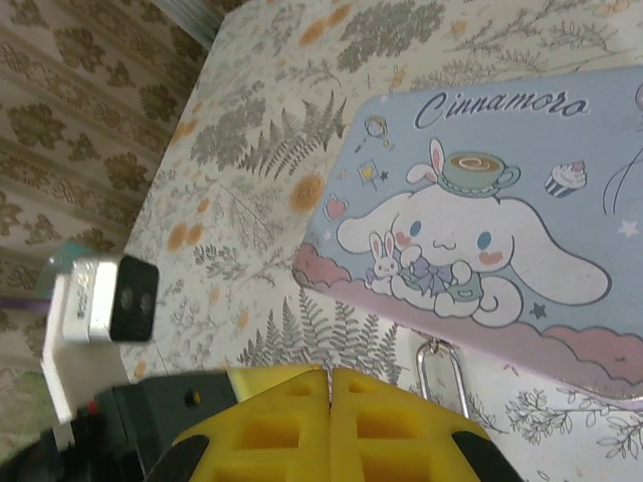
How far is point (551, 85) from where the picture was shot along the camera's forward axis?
0.17 m

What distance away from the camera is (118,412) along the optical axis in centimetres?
14.4

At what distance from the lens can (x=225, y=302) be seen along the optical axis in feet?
1.26

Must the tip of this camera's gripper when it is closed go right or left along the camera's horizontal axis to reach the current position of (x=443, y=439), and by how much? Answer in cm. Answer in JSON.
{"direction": "right", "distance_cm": 1.8}

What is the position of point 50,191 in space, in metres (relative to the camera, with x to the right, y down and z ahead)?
(-0.412, -0.074, 0.584)

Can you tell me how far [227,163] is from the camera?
0.49m

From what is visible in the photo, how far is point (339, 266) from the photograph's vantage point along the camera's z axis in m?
0.21

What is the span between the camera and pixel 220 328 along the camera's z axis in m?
0.37

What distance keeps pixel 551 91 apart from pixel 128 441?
223mm

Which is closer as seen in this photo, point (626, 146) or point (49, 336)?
point (626, 146)

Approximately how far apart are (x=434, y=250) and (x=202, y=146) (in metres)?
0.46

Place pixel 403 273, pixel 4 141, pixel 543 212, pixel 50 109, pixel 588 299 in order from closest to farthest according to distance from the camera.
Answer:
1. pixel 588 299
2. pixel 543 212
3. pixel 403 273
4. pixel 4 141
5. pixel 50 109

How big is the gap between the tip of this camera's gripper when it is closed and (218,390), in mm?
67

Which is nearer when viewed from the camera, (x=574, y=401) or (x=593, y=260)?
(x=593, y=260)

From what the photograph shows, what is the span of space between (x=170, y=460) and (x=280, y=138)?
406mm

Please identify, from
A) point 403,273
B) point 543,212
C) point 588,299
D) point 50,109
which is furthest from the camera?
point 50,109

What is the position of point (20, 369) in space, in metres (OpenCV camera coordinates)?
(-0.439, 0.185, 0.560)

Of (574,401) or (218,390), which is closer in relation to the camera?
(218,390)

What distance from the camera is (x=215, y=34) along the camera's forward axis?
2.489ft

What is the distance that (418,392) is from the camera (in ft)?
0.77

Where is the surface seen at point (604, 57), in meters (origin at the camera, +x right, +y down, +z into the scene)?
(0.175, -0.114, 0.242)

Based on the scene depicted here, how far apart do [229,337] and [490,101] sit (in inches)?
11.30

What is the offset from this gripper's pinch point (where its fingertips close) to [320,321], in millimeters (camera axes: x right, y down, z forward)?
(-4, 27, 208)

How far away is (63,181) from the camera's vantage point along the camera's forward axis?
0.60 metres

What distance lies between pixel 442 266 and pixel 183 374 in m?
0.12

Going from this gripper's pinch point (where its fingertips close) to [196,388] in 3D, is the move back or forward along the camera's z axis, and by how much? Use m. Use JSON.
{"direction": "forward", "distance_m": 0.050}

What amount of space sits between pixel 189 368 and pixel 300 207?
191 mm
